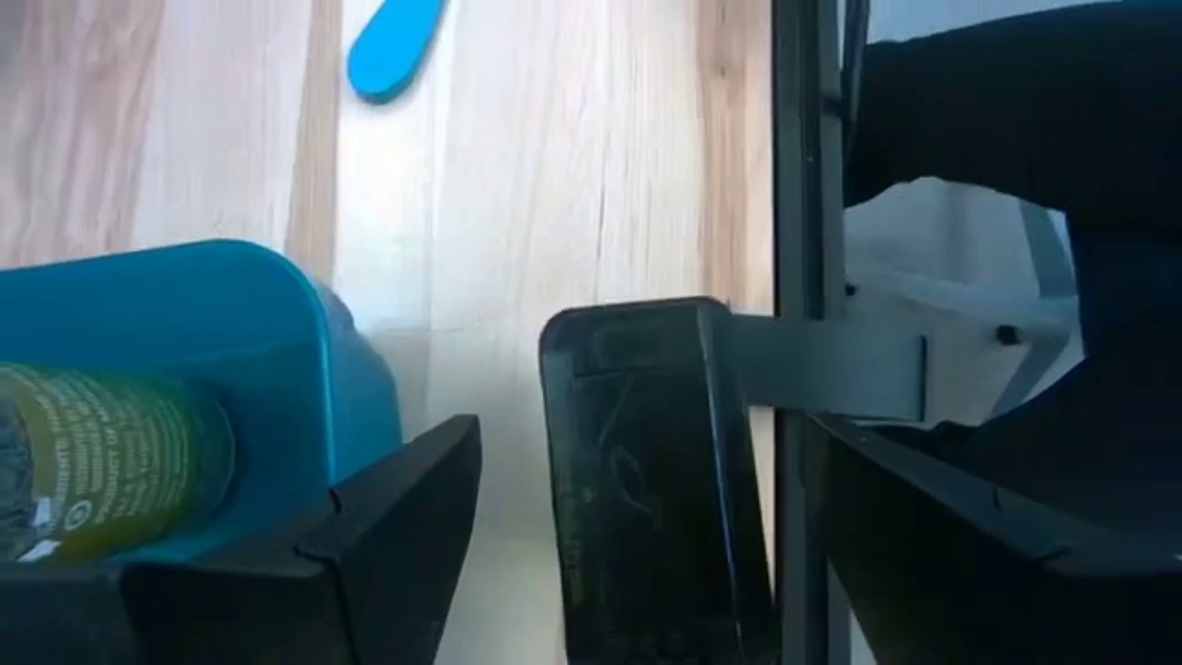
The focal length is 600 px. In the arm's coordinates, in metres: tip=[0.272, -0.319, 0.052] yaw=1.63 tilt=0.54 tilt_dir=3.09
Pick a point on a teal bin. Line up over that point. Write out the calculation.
Teal bin: pixel (204, 313)
Spot straight below the gripper: (650, 442)
Offset right in the image: about -0.095 m
Offset up in the image: about 0.029 m
Image right, in the arm's axes = (cos(yaw), sin(yaw)) = (cos(1.63), sin(1.63)) = (-0.059, 0.998)
Image up, in the arm's axes = (-sin(yaw), cos(yaw)) = (-0.998, -0.059)
Move = offset right * image right + offset up * image up = -0.095 * (-0.059, 0.998) + 0.029 * (-0.998, -0.059) = (-0.023, -0.097) m
Goal = tip + move = (0.272, -0.319) + (-0.023, -0.097) = (0.249, -0.416) m
Length of the move = sqrt((-0.023)^2 + (-0.097)^2) = 0.100 m
Already lined up (within 0.02 m)? 0.100 >= 0.02, so no
